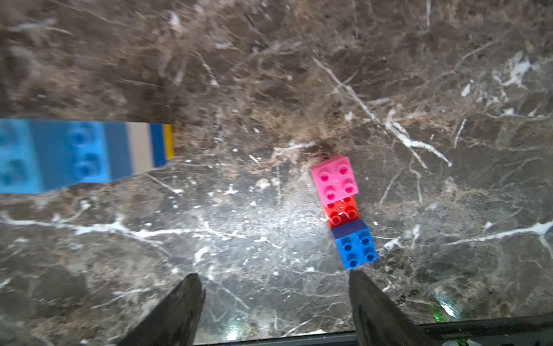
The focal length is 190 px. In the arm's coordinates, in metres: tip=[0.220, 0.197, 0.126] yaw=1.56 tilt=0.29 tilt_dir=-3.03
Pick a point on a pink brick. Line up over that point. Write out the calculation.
Pink brick: at (335, 178)
Spot straight below the gripper: (280, 201)
Error right in the picture ≈ 0.047 m
Error up in the picture ≈ 0.033 m
Picture right, in the arm's axes = (cos(yaw), sin(yaw)) = (cos(1.56), sin(1.56)) = (0.011, 1.000)
Picture up, in the arm's axes = (-sin(yaw), cos(yaw)) = (-1.000, 0.011)
Move = error right * picture right + error up * picture up = 0.047 * (0.011, 1.000) + 0.033 * (-1.000, 0.011) = (-0.032, 0.047) m
Goal = tip + move = (0.220, 0.197) + (-0.032, 0.047) = (0.188, 0.244) m
Length of the move = sqrt((-0.032)^2 + 0.047^2) = 0.057 m
Lined up to begin with (within 0.02 m)? 0.057 >= 0.02, so no
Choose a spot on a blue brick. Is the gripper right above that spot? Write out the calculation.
Blue brick: at (356, 248)
Spot straight below the gripper: (280, 201)
Error right in the picture ≈ 0.070 m
Error up in the picture ≈ -0.030 m
Picture right, in the arm's axes = (cos(yaw), sin(yaw)) = (cos(1.56), sin(1.56)) = (0.011, 1.000)
Picture up, in the arm's axes = (-sin(yaw), cos(yaw)) = (-1.000, 0.011)
Move = error right * picture right + error up * picture up = 0.070 * (0.011, 1.000) + (-0.030) * (-1.000, 0.011) = (0.031, 0.070) m
Goal = tip + move = (0.220, 0.197) + (0.031, 0.070) = (0.251, 0.267) m
Length of the move = sqrt(0.031^2 + 0.070^2) = 0.077 m
Lined up (within 0.02 m)? 0.077 >= 0.02, so no
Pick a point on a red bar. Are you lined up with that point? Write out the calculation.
Red bar: at (341, 210)
Spot straight below the gripper: (280, 201)
Error right in the picture ≈ 0.059 m
Error up in the picture ≈ -0.001 m
Picture right, in the arm's axes = (cos(yaw), sin(yaw)) = (cos(1.56), sin(1.56)) = (0.011, 1.000)
Picture up, in the arm's axes = (-sin(yaw), cos(yaw)) = (-1.000, 0.011)
Move = error right * picture right + error up * picture up = 0.059 * (0.011, 1.000) + (-0.001) * (-1.000, 0.011) = (0.002, 0.059) m
Goal = tip + move = (0.220, 0.197) + (0.002, 0.059) = (0.222, 0.256) m
Length of the move = sqrt(0.002^2 + 0.059^2) = 0.059 m
Lined up (within 0.02 m)? 0.059 >= 0.02, so no
